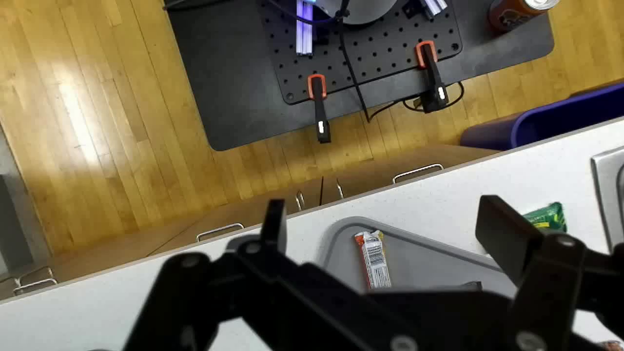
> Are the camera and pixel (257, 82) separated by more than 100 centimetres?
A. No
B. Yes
A.
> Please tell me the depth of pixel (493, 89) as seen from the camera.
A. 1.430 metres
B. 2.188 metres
A.
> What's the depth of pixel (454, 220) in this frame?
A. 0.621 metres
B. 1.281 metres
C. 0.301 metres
A.
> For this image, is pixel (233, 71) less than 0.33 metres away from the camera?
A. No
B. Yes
A.
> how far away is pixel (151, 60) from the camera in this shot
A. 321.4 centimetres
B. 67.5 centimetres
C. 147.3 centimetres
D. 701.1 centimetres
C.
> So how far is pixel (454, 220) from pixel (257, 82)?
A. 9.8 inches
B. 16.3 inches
B.
